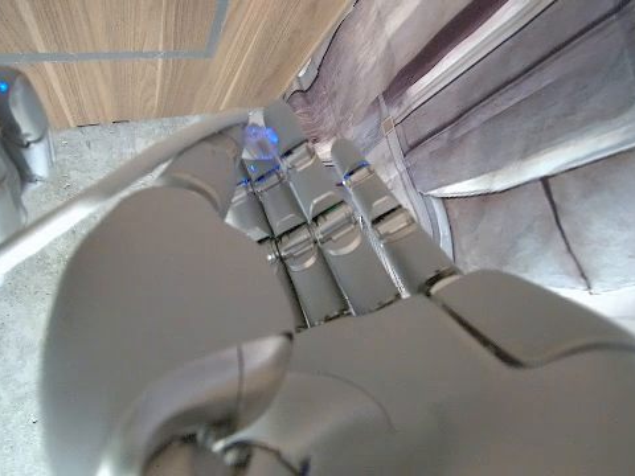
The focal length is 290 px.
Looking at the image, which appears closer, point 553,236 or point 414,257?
point 414,257

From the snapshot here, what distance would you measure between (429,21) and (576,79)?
217 millimetres

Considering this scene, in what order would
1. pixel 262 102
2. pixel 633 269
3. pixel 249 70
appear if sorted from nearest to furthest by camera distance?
pixel 633 269, pixel 249 70, pixel 262 102

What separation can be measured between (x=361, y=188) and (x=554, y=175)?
1.209 feet

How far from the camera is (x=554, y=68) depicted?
37.4cm

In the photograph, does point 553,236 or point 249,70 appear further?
point 249,70

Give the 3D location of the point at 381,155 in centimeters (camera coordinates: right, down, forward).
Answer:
(12.6, -15.4, 62.2)

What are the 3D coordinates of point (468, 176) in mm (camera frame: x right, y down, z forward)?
(229, -86, 487)

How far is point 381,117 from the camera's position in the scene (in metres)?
0.600

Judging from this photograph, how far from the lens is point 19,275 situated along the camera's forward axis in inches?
20.37

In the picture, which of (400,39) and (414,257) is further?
(400,39)

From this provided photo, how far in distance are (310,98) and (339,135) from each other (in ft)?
0.456

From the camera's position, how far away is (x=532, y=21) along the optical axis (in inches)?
15.18

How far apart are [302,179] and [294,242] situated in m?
0.025

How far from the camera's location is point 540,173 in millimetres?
399

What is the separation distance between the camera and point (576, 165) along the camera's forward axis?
1.205 feet

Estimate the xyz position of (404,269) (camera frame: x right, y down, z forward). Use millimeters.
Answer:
(29, 10, 107)

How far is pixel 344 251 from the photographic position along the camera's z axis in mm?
117

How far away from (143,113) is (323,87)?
1.436 ft

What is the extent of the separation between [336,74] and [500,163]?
410 mm

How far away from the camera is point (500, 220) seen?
455 millimetres

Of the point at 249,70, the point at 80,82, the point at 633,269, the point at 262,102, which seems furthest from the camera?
the point at 262,102

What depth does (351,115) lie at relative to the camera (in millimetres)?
679
